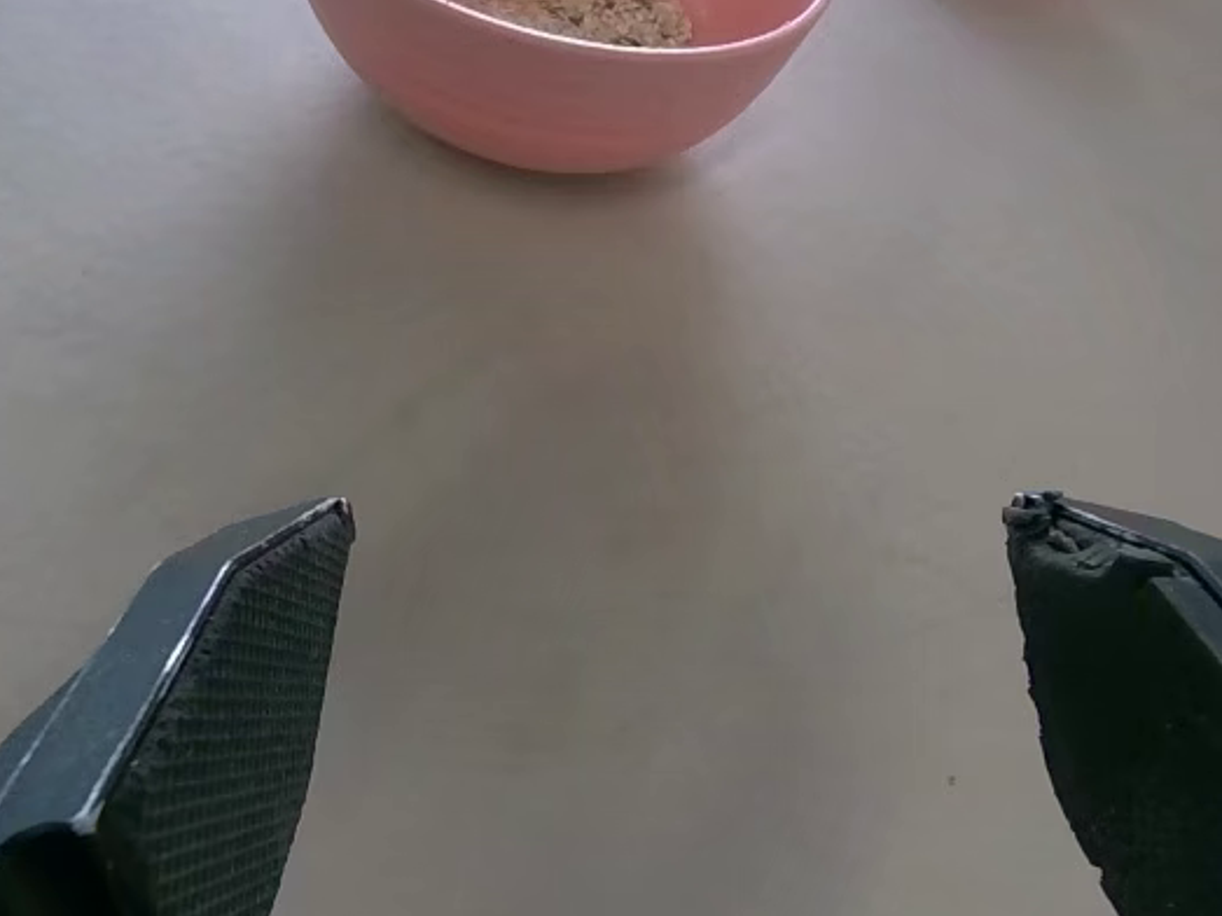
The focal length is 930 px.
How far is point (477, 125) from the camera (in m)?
0.207
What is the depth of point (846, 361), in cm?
22.7
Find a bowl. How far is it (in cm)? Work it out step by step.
Position in the image: (508, 94)
Endpoints: (328, 35), (807, 35)
Span in pixels = 807 − 328 = 479 px
Physical span ≈ 10.7 cm
Distance = focal length × physical span ÷ span in pixels = 930 × 10.7 ÷ 479 = 20.8 cm
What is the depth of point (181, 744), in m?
0.064
